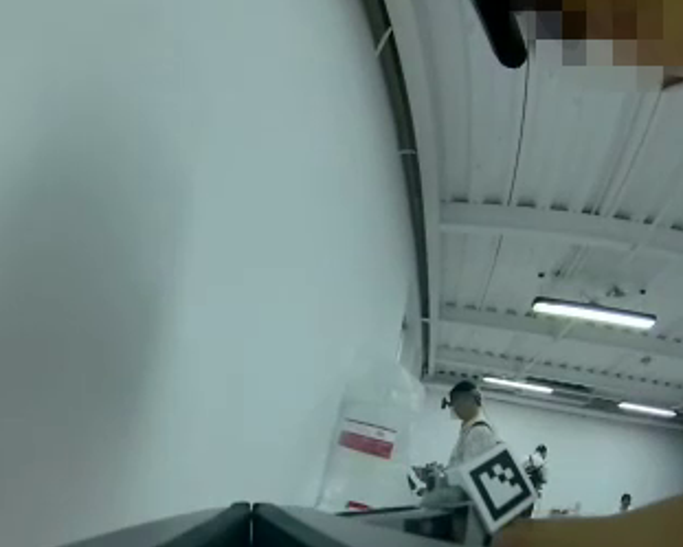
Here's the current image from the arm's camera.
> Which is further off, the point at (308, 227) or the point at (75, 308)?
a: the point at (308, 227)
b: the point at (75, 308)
a: the point at (308, 227)
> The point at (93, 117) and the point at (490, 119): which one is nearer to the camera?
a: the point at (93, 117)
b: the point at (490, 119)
a: the point at (93, 117)
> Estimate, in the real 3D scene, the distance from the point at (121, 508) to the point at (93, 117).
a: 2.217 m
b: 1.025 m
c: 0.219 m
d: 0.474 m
d: 0.474 m
